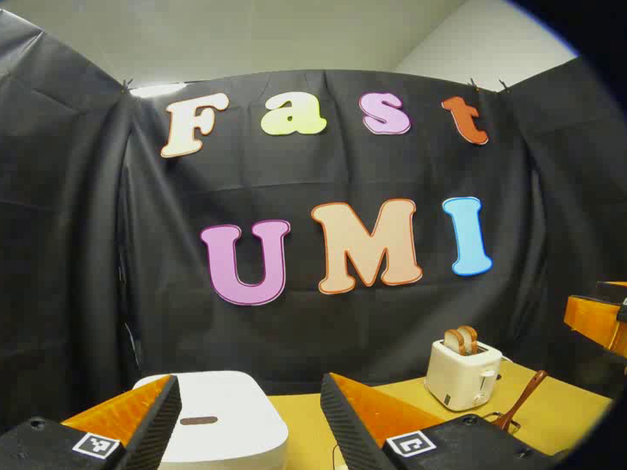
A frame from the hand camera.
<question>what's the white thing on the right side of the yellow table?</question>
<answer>A toaster with bread slices in it</answer>
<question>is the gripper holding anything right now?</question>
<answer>No, there's nothing between the gripper's fingers.</answer>
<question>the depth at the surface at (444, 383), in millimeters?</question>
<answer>About 504 millimetres.</answer>
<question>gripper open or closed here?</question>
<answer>The gripper is open, with its two fingers spread apart.</answer>
